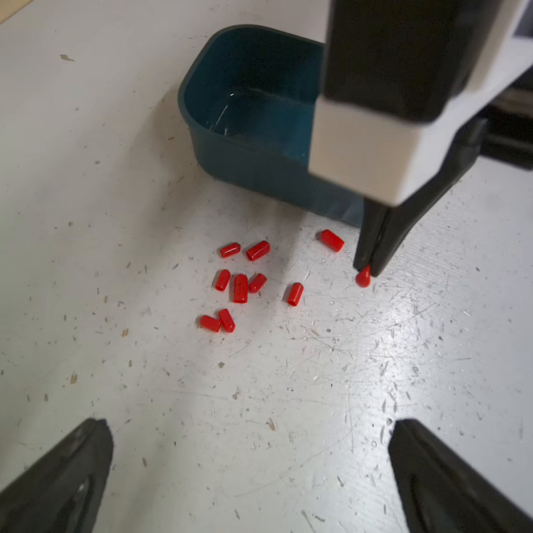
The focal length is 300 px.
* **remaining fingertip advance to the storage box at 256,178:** 221 mm
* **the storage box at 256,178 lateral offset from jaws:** right 5 mm
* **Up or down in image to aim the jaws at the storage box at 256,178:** up
